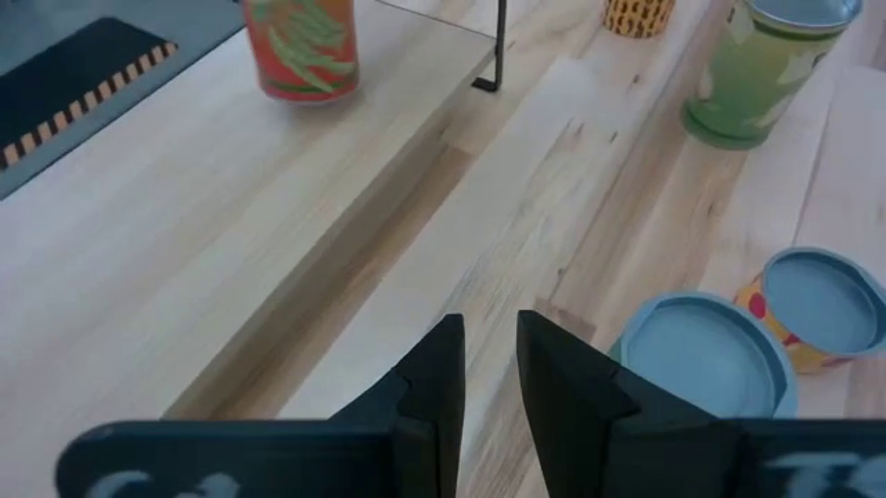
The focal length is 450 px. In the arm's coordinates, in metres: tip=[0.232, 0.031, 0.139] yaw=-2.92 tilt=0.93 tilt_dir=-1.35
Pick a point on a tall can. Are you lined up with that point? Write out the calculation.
Tall can: at (782, 32)
Spot straight below the gripper: (471, 431)
Error right in the picture ~ 0.192 m
Error up in the picture ~ 0.214 m
Picture right, in the arm's axes = (cos(yaw), sin(yaw)) = (cos(-2.92), sin(-2.92)) = (-0.976, -0.220)
Picture up, in the arm's axes = (-sin(yaw), cos(yaw)) = (0.220, -0.976)
Move = error right * picture right + error up * picture up = 0.192 * (-0.976, -0.220) + 0.214 * (0.220, -0.976) = (-0.140, -0.251) m
Goal = tip + move = (0.232, 0.031) + (-0.140, -0.251) = (0.092, -0.220) m
Distance to move = sqrt((-0.140)**2 + (-0.251)**2) = 0.287 m
Lined up (within 0.02 m)? 0.287 >= 0.02, so no
